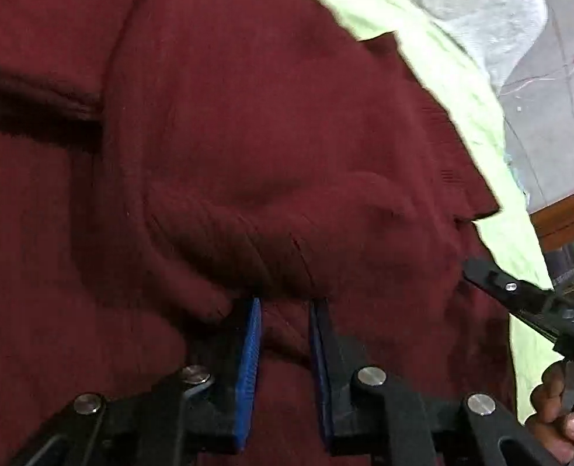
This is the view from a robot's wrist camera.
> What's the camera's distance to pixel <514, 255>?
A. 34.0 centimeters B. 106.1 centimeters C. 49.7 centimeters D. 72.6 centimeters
C.
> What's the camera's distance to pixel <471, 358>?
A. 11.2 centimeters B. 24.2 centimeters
B.
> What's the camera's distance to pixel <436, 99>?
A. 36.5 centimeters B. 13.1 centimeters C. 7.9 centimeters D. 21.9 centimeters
A.
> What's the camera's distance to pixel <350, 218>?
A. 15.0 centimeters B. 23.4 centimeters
A.
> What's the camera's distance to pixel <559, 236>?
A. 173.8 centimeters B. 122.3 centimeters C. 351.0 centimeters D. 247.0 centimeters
A.
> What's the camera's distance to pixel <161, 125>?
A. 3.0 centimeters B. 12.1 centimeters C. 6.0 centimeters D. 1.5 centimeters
B.
